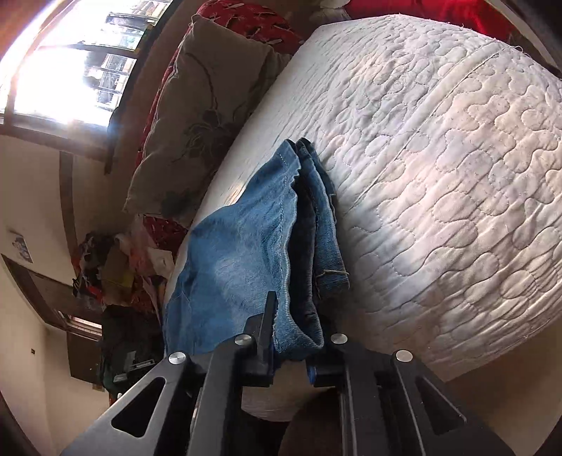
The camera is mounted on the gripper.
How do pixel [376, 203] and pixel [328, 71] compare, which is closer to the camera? pixel [376, 203]
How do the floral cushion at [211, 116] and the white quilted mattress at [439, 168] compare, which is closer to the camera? the white quilted mattress
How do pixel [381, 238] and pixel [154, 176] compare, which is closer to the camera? pixel [381, 238]
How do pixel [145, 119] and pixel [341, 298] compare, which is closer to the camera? pixel [341, 298]
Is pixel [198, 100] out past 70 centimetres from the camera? nope
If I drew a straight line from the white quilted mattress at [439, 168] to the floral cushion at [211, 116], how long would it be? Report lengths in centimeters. 52.8 centimetres
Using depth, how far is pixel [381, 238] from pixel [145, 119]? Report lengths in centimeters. 100.3 centimetres
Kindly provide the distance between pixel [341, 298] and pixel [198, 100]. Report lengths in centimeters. 53.3 centimetres
